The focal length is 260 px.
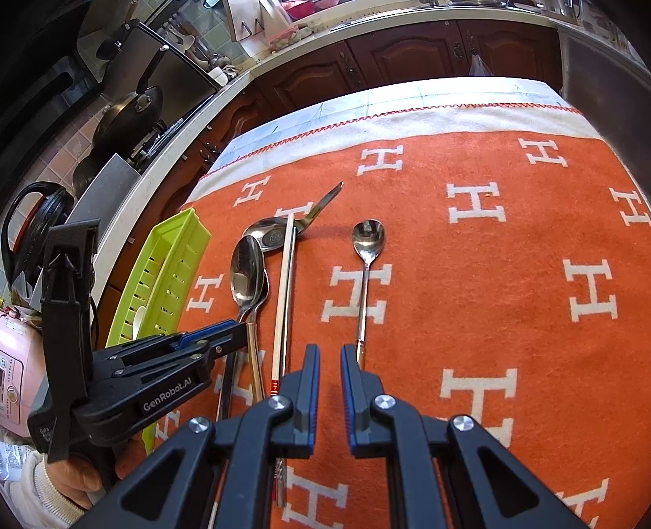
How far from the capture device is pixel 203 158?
0.556 m

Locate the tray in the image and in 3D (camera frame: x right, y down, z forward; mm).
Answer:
(175, 264), at (-170, -2, 258)

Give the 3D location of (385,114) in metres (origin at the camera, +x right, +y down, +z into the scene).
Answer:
(0.078, -0.201, 0.295)

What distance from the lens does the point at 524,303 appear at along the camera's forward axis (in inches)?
4.80

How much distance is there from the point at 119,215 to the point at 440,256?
489 millimetres

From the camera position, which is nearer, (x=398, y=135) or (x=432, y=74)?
(x=398, y=135)

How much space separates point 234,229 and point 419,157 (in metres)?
0.219

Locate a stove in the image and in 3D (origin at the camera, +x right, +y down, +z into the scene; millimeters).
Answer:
(156,143), at (-491, -365, 579)

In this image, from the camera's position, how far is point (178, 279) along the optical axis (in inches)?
10.35

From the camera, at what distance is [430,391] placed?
123 millimetres

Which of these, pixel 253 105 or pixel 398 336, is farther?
pixel 253 105

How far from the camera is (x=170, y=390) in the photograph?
0.100m

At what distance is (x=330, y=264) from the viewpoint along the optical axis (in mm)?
202

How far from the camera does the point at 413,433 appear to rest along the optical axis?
0.199ft

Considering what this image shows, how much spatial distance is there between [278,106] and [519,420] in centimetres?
103.9

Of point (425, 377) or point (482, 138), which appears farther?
point (482, 138)

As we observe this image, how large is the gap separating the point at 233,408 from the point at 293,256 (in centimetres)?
13.5

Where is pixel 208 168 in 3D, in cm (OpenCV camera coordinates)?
(-29.3, -24.6, 57.1)

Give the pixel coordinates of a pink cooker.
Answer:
(6, 374)

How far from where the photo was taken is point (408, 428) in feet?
0.206
